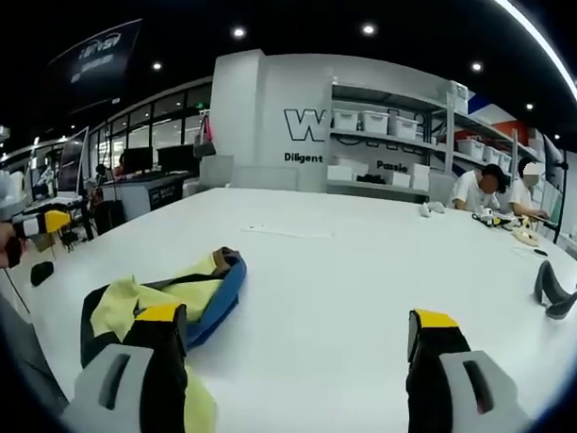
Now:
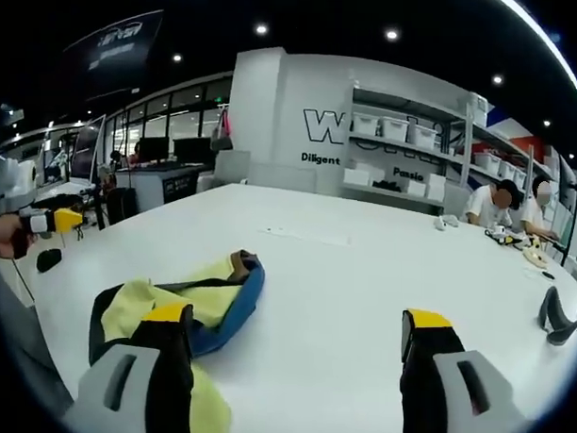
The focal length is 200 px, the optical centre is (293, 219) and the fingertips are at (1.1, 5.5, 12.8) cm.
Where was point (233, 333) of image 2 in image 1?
[215, 326]
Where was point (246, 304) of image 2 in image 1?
[227, 297]
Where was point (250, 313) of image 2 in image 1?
[231, 307]
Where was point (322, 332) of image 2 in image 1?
[306, 323]
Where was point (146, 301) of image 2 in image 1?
[130, 298]
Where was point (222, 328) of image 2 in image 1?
[203, 321]
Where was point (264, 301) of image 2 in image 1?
[247, 296]
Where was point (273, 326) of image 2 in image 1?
[258, 322]
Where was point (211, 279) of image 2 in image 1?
[192, 275]
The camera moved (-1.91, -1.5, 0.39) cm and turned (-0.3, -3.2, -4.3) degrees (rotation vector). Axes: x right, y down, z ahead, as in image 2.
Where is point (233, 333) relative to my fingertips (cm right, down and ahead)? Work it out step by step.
Same point in image 1: (215, 326)
Lens distortion: too large to triangulate
Depth: about 19.2 cm
Right of the camera: about -6.8 cm
Down from the camera: about 12.9 cm
Offset = (right, down, depth) - fingertips = (-6.8, 12.9, 19.2) - (1.1, 5.5, 12.8) = (-7.9, 7.4, 6.4) cm
Between the fingers? no
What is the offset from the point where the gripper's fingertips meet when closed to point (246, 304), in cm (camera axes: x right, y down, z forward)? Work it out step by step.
Same point in image 1: (227, 297)
Lens distortion: small
Without the rotation = (227, 297) rotated by (0.3, 3.2, 4.3) degrees = (234, 290)
Parallax in y = 290 - 304 = -14 px
Pixels from centre = 290 - 219 = 71 px
Depth = (focal length * move down - pixels from centre * move ahead) / parallax = (200 * (-1.5) - 71 * 0.39) / (-14) = (-300 - 27.69) / (-14) = -327.69 / (-14) = 23.4 cm
Right of the camera: about -6.0 cm
Down from the camera: about 10.9 cm
Offset = (right, down, depth) - fingertips = (-6.0, 10.9, 23.4) - (1.1, 5.5, 12.8) = (-7.1, 5.4, 10.6) cm
Between the fingers? no
